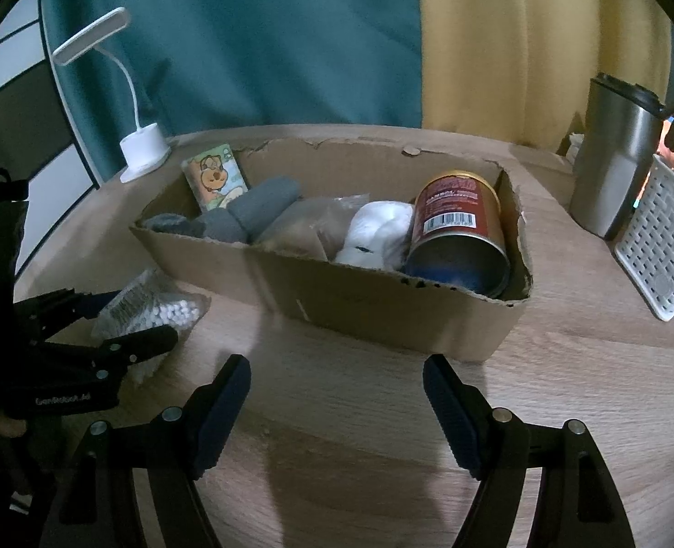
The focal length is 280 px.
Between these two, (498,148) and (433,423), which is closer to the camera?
(433,423)

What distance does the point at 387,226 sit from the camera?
0.574ft

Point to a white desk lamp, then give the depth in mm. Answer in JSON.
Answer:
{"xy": [146, 153], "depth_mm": 410}

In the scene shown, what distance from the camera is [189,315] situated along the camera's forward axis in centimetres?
17.7

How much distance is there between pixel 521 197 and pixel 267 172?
0.873 ft

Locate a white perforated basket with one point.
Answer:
(661, 247)

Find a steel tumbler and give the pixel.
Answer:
(616, 165)

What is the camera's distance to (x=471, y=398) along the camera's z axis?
3.04 inches

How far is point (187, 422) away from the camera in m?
0.065

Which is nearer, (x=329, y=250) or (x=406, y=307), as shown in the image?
(x=406, y=307)

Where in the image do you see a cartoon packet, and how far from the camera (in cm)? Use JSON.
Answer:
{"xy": [215, 176], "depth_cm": 21.5}

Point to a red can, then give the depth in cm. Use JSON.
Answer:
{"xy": [460, 220], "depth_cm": 12.1}

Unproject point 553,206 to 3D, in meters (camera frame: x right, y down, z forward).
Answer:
(0.242, -0.077, 0.240)

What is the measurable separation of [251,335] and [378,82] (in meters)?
0.405

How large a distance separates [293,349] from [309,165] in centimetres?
14.8

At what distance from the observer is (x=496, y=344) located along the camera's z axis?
124mm

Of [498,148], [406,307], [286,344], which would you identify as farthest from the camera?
[498,148]

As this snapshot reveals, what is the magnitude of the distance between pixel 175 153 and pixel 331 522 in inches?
23.64

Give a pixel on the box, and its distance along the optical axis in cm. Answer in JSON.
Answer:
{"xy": [386, 312], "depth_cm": 13.1}

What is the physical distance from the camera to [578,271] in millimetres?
179

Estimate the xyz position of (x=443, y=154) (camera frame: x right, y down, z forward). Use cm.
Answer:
(7.6, -8.5, 17.8)

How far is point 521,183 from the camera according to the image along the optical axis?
0.895ft

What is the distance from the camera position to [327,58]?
1.132 feet
